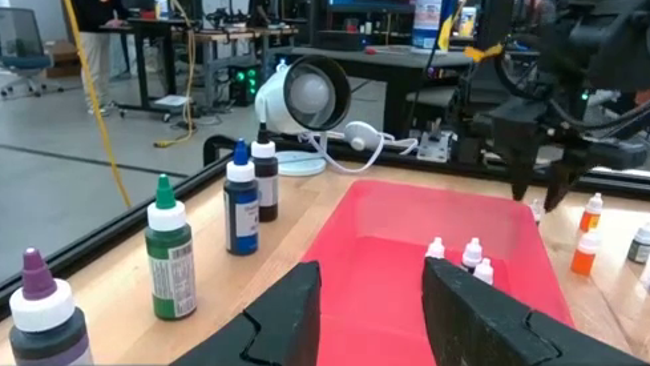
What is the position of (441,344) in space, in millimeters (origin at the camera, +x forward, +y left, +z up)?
(91, -25, -34)

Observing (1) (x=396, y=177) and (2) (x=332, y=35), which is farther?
(2) (x=332, y=35)

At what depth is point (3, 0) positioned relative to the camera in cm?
407.3

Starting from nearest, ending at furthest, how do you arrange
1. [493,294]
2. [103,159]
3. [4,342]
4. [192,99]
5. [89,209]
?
1. [493,294]
2. [4,342]
3. [89,209]
4. [103,159]
5. [192,99]

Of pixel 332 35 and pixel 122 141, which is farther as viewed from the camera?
pixel 122 141

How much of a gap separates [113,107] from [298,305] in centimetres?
431.2

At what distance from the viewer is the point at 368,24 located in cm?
127.7

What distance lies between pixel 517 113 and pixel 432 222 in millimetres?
138

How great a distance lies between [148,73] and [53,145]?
1125 mm

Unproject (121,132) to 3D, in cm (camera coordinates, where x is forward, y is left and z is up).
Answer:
(346.8, 163.4, 40.4)

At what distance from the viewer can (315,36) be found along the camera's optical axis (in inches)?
47.61

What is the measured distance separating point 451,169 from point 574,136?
0.941 feet

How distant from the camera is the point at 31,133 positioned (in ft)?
11.57

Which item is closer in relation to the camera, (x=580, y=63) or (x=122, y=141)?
(x=580, y=63)

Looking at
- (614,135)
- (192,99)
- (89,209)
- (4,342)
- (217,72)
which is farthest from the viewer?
(217,72)

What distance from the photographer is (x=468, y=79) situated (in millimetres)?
664

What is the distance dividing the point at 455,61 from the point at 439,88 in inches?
2.98

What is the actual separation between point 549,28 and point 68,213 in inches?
95.90

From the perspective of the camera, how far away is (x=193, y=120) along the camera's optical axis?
365.4 cm

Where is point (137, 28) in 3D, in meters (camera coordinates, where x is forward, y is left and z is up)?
(3.439, 1.487, 1.221)

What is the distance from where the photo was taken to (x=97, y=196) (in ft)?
8.13

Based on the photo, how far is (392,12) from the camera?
51.92 inches

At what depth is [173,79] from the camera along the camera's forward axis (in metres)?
3.71
